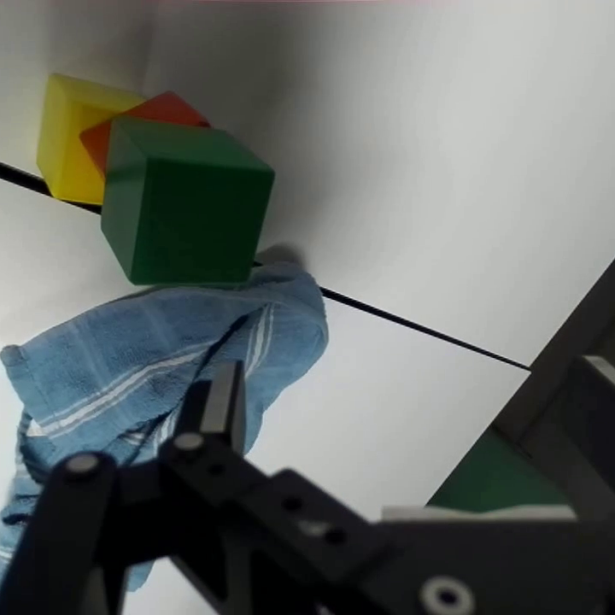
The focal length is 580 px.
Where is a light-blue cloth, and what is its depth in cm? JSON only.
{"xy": [102, 372], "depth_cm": 38.7}
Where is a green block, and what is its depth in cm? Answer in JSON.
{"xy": [186, 180], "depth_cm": 20.6}
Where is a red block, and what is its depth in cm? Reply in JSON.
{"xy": [167, 109], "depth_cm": 26.6}
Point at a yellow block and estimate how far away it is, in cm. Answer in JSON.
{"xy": [84, 103], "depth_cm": 27.1}
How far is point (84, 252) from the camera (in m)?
0.37
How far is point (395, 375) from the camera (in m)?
0.59
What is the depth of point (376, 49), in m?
0.39
